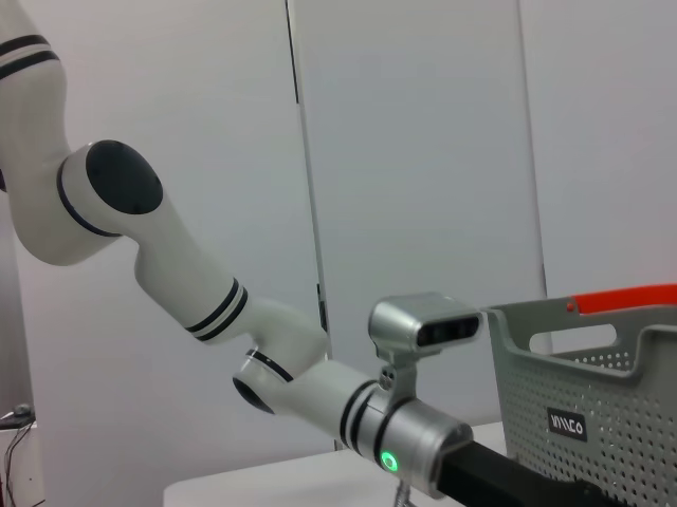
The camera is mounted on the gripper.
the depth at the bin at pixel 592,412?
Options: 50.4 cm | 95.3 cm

50.4 cm

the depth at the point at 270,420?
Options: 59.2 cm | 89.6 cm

89.6 cm

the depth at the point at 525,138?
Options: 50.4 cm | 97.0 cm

97.0 cm

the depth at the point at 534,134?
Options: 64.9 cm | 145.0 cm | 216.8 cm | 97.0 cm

97.0 cm

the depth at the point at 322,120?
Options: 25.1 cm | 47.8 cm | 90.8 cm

90.8 cm

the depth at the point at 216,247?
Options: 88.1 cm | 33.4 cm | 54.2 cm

88.1 cm

